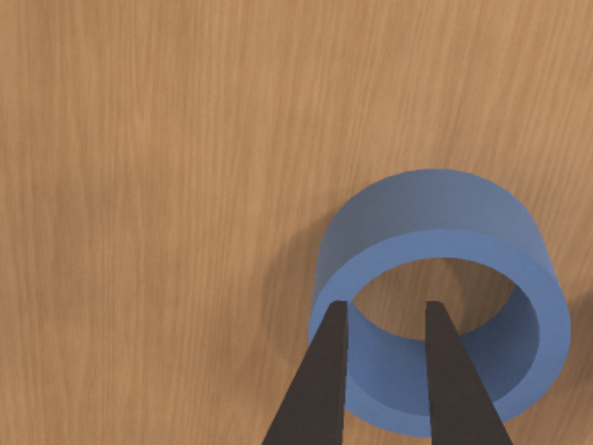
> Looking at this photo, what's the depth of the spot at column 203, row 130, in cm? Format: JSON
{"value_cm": 30.6}
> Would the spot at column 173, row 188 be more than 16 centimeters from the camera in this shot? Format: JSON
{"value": true}
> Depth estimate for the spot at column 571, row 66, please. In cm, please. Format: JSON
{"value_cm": 27.9}
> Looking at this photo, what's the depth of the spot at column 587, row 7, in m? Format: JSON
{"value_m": 0.267}
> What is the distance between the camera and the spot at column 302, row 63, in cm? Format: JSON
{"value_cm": 28.8}
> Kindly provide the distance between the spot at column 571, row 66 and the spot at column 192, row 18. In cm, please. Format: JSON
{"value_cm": 14.3}
